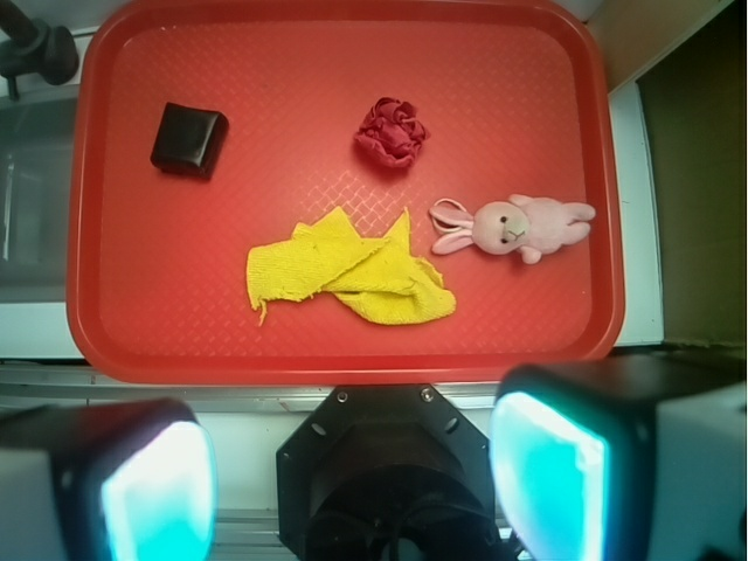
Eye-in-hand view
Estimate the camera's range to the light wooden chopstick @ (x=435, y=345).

I can't tell, because I don't see any light wooden chopstick.

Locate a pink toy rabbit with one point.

(x=514, y=228)

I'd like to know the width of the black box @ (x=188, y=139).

44 mm

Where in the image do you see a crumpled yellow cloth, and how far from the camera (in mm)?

(x=348, y=272), 266 mm

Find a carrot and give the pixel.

I can't spot any carrot.

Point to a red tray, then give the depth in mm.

(x=352, y=352), 280 mm

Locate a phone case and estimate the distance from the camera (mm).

I can't spot any phone case.

